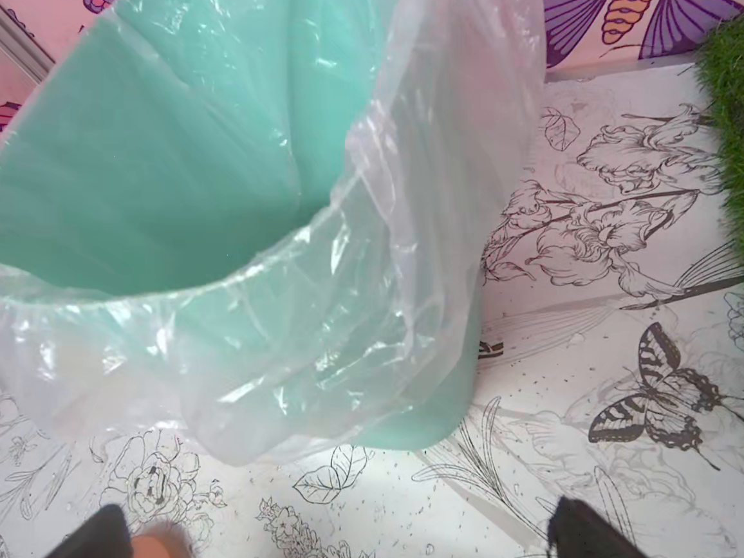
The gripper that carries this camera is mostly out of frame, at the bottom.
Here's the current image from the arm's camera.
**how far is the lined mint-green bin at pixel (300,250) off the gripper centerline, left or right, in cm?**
left by 1.0 cm

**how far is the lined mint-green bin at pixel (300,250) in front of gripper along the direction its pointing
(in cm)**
about 3.5 cm

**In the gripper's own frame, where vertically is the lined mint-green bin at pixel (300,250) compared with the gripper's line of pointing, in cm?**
up by 4.7 cm

